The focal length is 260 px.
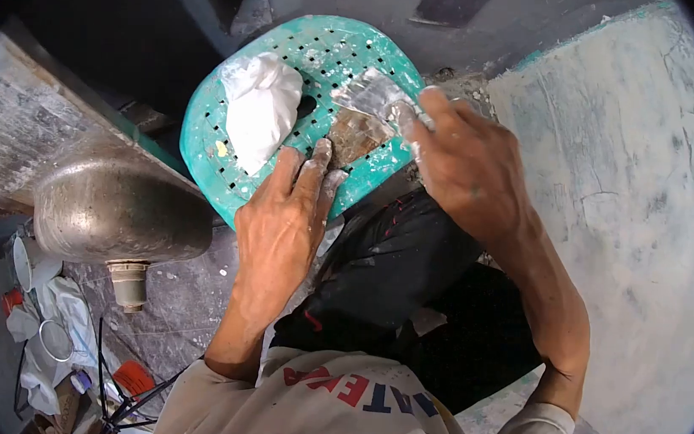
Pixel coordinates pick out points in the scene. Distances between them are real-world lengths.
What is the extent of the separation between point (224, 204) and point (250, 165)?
5.5cm

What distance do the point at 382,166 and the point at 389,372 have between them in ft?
0.896

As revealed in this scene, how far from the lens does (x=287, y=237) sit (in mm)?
217

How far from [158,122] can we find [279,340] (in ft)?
2.589

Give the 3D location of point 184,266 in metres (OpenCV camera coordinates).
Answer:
(-0.531, 0.155, 0.722)

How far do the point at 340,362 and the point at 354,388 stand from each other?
0.067m

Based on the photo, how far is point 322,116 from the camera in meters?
0.284

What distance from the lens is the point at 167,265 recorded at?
0.709 m

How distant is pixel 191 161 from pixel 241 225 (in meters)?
0.122

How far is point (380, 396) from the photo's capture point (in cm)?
24.5

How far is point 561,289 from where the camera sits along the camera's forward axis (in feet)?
0.615

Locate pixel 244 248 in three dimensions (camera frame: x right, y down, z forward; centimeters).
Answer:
(-9.6, 2.9, 23.1)

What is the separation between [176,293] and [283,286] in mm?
730

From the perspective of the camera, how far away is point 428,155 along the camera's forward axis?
0.192m

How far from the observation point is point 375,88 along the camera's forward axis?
27.2 cm

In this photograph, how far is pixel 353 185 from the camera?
0.955 feet

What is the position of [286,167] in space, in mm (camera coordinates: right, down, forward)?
(-52, -43, 221)

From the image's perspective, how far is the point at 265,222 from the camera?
21.7 cm
